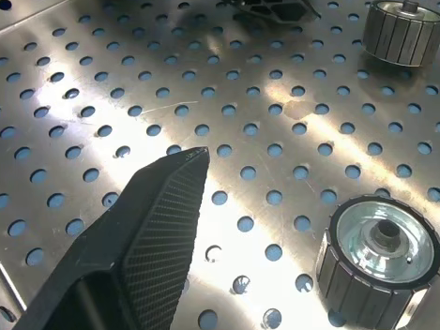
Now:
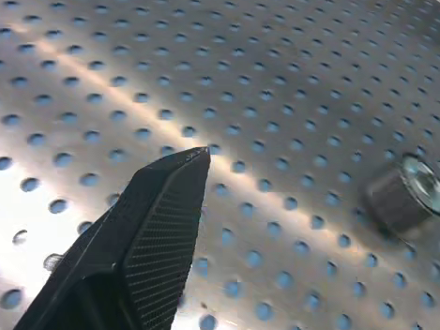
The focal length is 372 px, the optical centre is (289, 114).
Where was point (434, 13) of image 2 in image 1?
out of view
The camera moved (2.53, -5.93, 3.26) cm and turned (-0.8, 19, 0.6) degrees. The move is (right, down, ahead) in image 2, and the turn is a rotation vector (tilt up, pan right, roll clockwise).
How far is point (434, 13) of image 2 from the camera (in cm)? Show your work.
Match in image 1: out of view, so can't triangulate
Depth ≈ 42.3 cm
